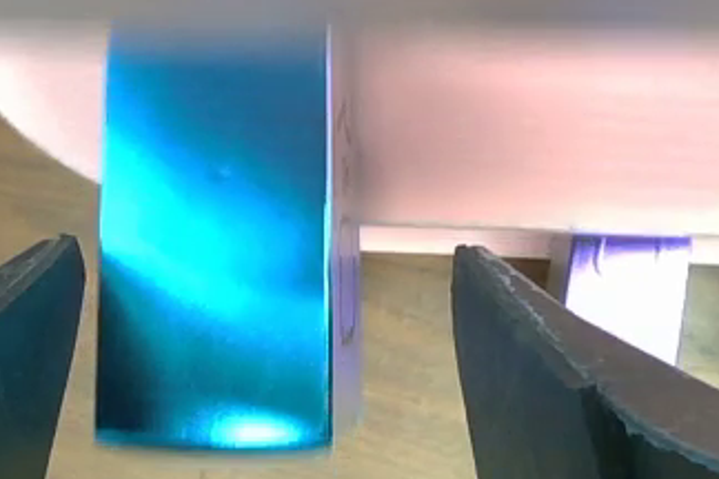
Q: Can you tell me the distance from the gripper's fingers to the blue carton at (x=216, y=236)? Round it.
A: 1 centimetre
